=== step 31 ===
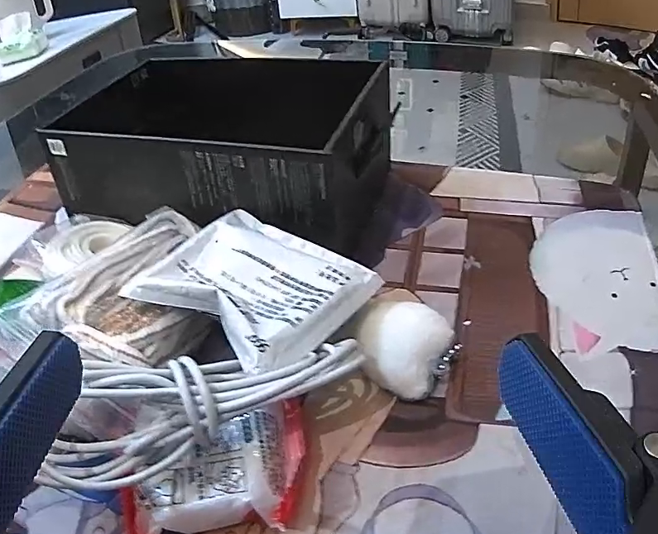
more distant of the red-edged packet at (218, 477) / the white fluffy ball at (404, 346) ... white fluffy ball
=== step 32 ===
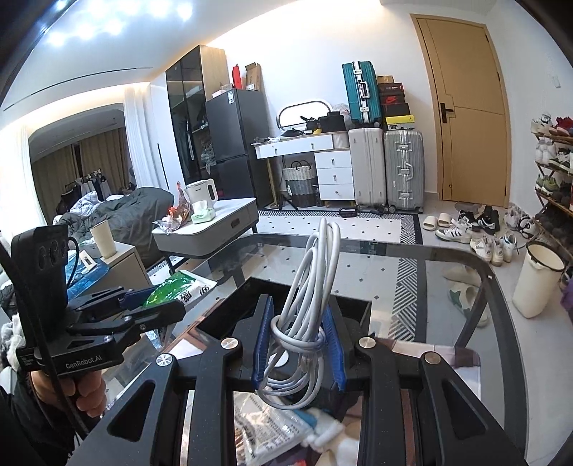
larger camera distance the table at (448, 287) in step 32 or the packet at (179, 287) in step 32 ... table
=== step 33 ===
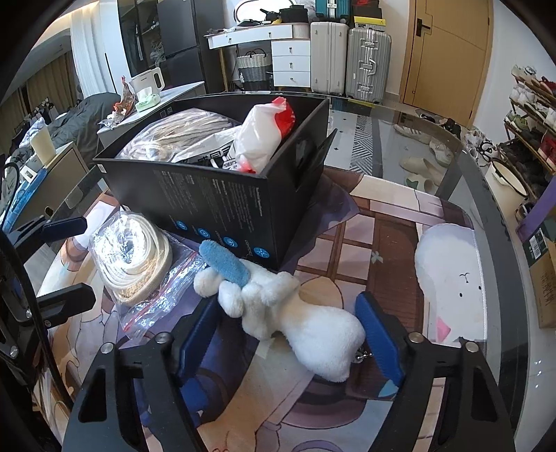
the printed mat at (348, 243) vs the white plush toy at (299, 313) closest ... white plush toy
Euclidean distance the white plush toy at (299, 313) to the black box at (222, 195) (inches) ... 2.7
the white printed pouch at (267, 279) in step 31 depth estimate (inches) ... 7.8
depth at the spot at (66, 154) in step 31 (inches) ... 9.9
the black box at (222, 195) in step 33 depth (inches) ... 3.8
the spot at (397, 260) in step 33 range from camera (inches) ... 5.5
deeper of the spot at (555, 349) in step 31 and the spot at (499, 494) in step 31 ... spot at (555, 349) in step 31
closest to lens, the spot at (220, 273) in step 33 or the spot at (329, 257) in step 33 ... spot at (220, 273) in step 33
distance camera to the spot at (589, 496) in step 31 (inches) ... 2.8
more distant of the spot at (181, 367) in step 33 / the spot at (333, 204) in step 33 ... spot at (333, 204) in step 33
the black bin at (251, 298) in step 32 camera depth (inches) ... 12.4
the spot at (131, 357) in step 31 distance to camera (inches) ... 6.9
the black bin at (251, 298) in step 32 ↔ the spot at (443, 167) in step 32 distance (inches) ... 93.3
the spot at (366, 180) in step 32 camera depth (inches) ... 72.1
